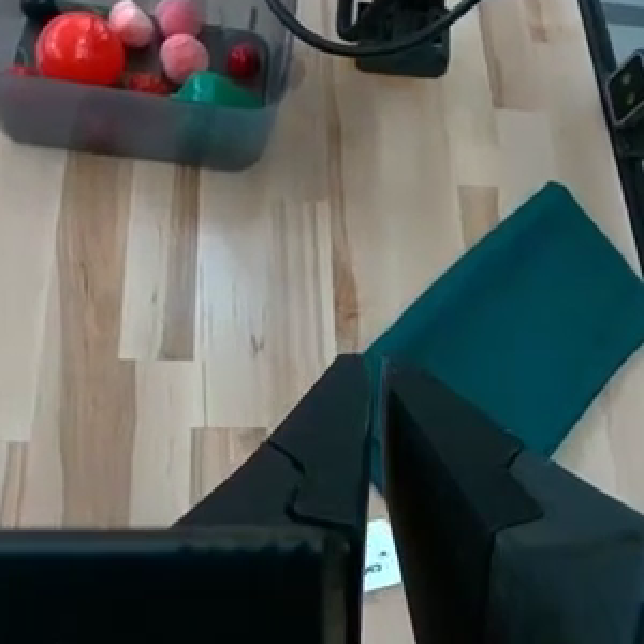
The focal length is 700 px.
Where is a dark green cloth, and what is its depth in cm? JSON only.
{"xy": [524, 327], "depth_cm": 45.6}
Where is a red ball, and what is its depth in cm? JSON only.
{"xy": [82, 56], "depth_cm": 44.0}
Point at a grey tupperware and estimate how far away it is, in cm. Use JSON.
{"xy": [63, 114], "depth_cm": 41.9}
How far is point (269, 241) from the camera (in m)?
0.459
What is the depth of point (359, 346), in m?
0.441
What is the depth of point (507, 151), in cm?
52.2
